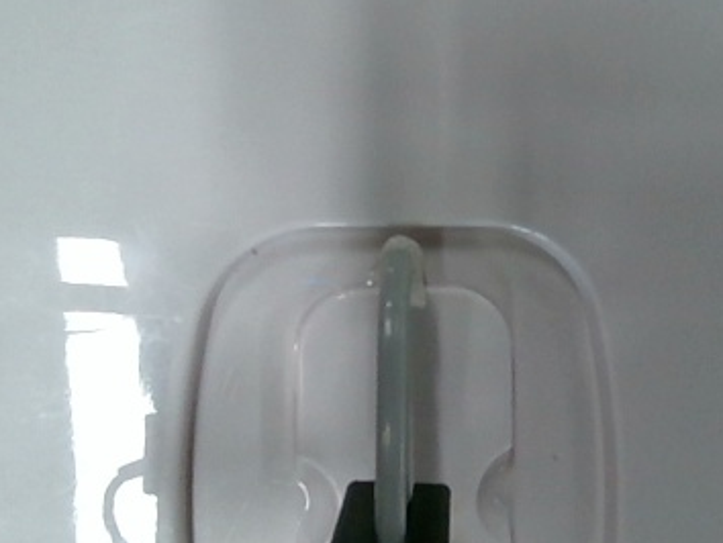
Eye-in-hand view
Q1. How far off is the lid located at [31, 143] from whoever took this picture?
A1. around 16.6 centimeters

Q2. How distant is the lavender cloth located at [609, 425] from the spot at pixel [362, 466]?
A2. This photo doesn't show any lavender cloth.

